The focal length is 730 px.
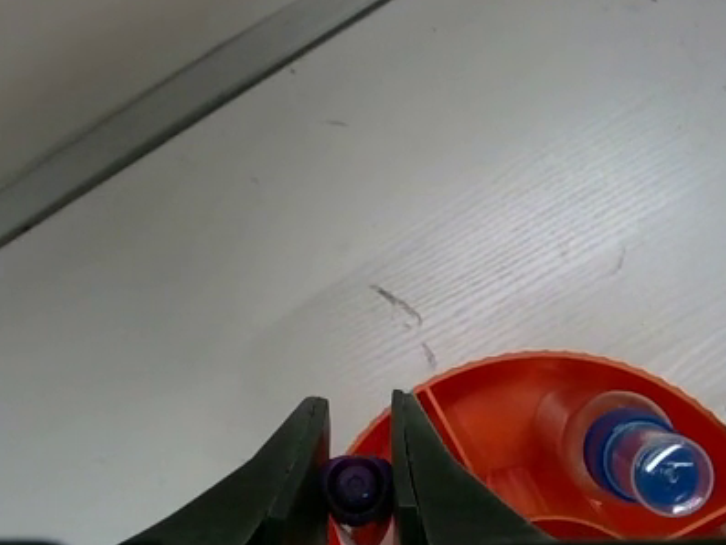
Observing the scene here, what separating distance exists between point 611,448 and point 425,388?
2.46 inches

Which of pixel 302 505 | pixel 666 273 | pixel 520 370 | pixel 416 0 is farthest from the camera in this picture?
pixel 416 0

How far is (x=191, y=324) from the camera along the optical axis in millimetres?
329

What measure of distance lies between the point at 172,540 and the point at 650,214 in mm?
278

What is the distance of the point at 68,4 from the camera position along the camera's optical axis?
28.0cm

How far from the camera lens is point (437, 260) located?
31.8 cm

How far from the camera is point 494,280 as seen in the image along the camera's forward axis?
0.313 metres

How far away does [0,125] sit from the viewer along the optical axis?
0.321 meters

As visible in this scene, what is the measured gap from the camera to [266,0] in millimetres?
343

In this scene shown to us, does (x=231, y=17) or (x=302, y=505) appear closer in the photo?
(x=302, y=505)

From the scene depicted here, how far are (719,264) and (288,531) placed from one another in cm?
27.4

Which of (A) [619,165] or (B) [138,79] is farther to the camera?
(B) [138,79]

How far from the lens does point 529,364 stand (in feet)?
0.715

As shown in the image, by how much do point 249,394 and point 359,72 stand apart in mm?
153

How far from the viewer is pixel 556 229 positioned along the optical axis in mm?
313

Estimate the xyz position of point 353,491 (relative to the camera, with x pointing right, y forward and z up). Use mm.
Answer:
(-1, 111, -34)

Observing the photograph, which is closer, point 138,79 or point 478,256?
point 478,256

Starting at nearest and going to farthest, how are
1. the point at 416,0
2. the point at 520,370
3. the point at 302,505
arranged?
1. the point at 302,505
2. the point at 520,370
3. the point at 416,0

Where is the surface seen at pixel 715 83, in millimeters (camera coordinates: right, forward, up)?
(153, 312, 82)

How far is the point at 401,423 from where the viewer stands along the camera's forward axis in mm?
123

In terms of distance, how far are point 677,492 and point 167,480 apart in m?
0.237

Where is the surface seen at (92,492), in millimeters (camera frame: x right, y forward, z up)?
(-123, 325, -100)

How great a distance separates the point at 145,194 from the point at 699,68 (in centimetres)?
25.4
